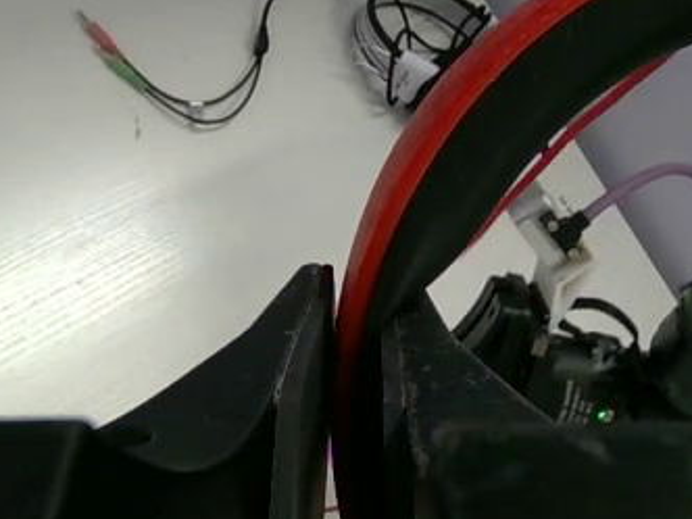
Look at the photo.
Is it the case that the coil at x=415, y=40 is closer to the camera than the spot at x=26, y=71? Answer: nope
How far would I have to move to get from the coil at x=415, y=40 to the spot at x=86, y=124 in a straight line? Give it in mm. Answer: 305
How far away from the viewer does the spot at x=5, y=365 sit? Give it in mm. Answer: 499
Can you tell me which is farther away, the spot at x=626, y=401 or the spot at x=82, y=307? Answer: spot at x=82, y=307
